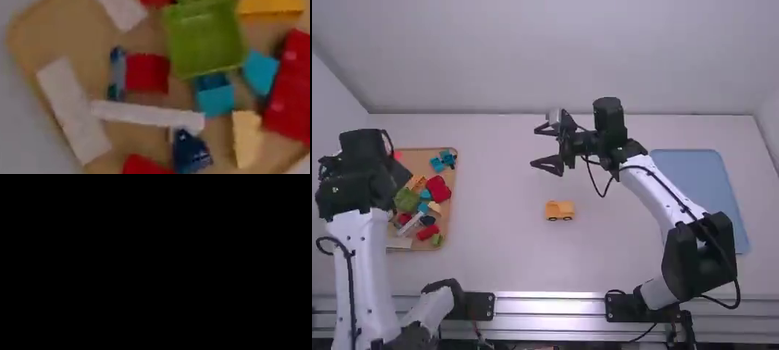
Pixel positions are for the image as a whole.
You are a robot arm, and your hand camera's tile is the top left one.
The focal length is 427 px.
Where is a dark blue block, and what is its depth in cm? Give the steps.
Location: (191, 154)
Edges: (172, 153), (210, 153)
Size in the image = 210 - 172 = 38 px
Physical size ≈ 3.2 cm
Depth = focal length × physical size / size in the image = 427 × 3.2 / 38 = 36.0 cm
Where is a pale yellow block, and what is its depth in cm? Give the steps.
Location: (248, 138)
Edges: (246, 111), (250, 165)
Size in the image = √((250 - 246)² + (165 - 111)²) = 54 px
Physical size ≈ 4.5 cm
Depth = focal length × physical size / size in the image = 427 × 4.5 / 54 = 35.6 cm
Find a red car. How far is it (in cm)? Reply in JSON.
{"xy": [304, 89], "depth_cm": 37.5}
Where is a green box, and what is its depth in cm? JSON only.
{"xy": [205, 40], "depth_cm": 38.3}
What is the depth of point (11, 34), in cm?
43.1
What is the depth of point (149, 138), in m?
0.392
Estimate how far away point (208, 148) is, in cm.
36.2
